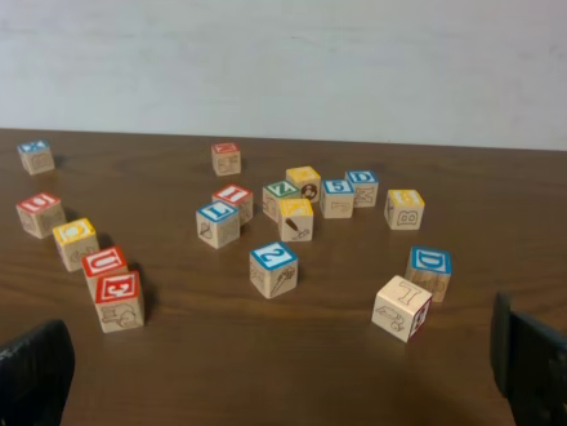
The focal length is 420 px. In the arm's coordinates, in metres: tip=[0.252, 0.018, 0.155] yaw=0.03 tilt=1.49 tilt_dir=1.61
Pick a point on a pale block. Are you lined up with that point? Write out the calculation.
Pale block: pixel (428, 274)
Spot straight below the gripper: below the picture
Gap right in the picture ≈ 0.117 m
Gap up in the picture ≈ 0.195 m
Picture right, in the arm's axes = (cos(yaw), sin(yaw)) = (cos(0.03), sin(0.03)) = (1.000, 0.030)
Picture up, in the arm's axes = (-sin(yaw), cos(yaw)) = (-0.030, 1.000)
Move = gap right × picture right + gap up × picture up = 0.117 × (1.000, 0.030) + 0.195 × (-0.030, 1.000) = (0.111, 0.199) m
Target = tip + move = (0.252, 0.018) + (0.111, 0.199) = (0.363, 0.217) m
Length of the move = √(0.111² + 0.199²) = 0.228 m
Lined up (within 0.02 m)? 0.228 ≥ 0.02, so no
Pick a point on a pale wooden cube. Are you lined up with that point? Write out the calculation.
Pale wooden cube: pixel (402, 300)
Spot straight below the gripper: below the picture
Gap right in the picture ≈ 0.089 m
Gap up in the picture ≈ 0.162 m
Picture right, in the arm's axes = (cos(yaw), sin(yaw)) = (cos(0.03), sin(0.03)) = (1.000, 0.030)
Picture up, in the arm's axes = (-sin(yaw), cos(yaw)) = (-0.030, 1.000)
Move = gap right × picture right + gap up × picture up = 0.089 × (1.000, 0.030) + 0.162 × (-0.030, 1.000) = (0.084, 0.165) m
Target = tip + move = (0.252, 0.018) + (0.084, 0.165) = (0.336, 0.183) m
Length of the move = √(0.084² + 0.165²) = 0.185 m
Lined up (within 0.02 m)? 0.185 ≥ 0.02, so no
